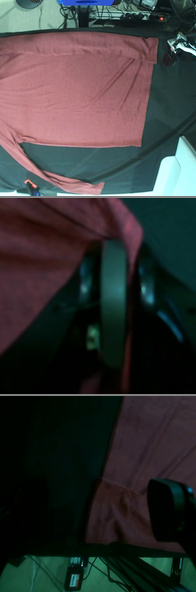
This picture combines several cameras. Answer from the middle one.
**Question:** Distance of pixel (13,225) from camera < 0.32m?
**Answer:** Yes

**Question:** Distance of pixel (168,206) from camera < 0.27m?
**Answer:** Yes

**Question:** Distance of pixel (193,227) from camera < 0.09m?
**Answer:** No

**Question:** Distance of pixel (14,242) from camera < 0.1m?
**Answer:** No

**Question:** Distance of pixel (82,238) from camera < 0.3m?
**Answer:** Yes

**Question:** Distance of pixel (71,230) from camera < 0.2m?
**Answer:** Yes

